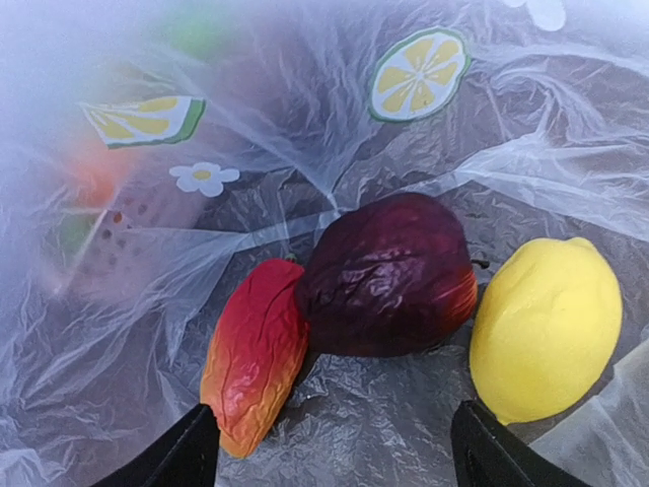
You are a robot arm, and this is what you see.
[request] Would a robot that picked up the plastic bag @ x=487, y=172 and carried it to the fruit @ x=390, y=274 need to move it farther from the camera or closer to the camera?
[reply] Closer
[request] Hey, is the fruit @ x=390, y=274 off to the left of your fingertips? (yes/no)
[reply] No
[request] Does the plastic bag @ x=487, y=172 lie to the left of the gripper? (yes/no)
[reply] No
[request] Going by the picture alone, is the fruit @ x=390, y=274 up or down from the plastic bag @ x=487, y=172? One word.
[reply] Down
